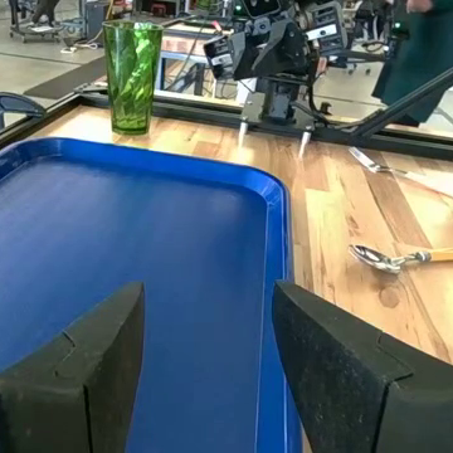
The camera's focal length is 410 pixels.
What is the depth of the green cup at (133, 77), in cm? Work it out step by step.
True span ≈ 7.4 cm
Endpoints: (107, 77), (155, 77)
Span in the image = 155 - 107 = 48 px
Depth = focal length * true span / span in the image = 410 * 7.4 / 48 = 63.2 cm
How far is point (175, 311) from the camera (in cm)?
32.4
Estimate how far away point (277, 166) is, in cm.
60.0
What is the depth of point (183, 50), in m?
1.710
